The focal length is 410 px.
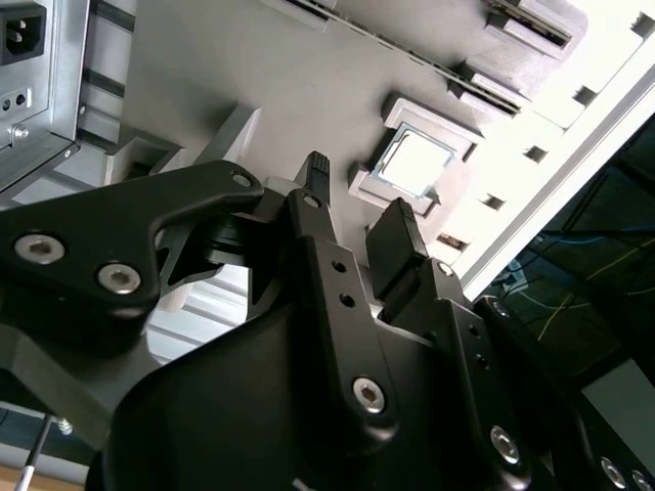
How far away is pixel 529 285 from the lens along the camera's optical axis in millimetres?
1368

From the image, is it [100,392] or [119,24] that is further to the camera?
[119,24]

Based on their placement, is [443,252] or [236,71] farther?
[443,252]

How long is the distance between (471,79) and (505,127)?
5.2 cm

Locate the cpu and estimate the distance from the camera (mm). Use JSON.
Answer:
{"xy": [418, 164], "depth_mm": 239}

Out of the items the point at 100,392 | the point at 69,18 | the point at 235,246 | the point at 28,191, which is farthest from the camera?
the point at 28,191

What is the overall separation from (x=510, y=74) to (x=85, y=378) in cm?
23.9

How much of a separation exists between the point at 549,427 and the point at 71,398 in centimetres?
9.7

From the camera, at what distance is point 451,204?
26.8cm

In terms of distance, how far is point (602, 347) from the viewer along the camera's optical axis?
60.55 inches

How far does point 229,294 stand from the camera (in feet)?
1.10

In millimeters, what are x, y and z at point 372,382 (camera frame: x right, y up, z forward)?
(8, -24, 70)

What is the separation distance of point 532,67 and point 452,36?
0.157 ft

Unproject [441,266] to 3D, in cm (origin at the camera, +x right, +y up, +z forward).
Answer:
(3.7, -0.7, 12.9)

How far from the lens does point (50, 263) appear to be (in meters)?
0.06

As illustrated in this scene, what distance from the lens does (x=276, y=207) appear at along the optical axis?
0.400ft

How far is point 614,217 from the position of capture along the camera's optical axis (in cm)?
117.7

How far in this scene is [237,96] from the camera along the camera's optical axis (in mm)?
234
